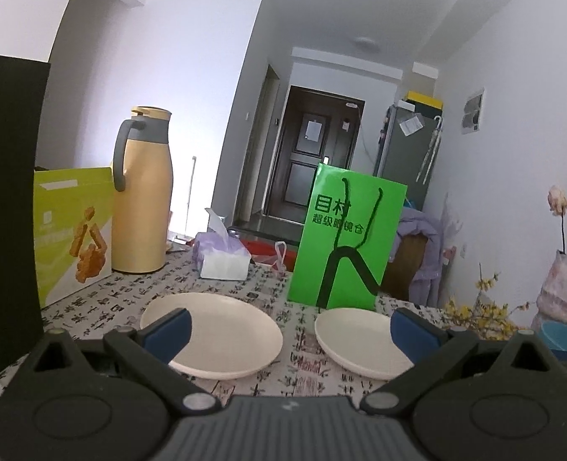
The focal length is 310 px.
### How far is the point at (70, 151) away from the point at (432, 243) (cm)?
400

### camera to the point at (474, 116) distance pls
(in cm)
207

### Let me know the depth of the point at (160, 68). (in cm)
283

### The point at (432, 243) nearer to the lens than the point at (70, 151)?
yes

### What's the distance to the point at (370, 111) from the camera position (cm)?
484

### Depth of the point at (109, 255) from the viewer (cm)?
54

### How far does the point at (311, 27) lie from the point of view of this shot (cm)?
360

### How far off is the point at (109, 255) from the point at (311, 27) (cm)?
421

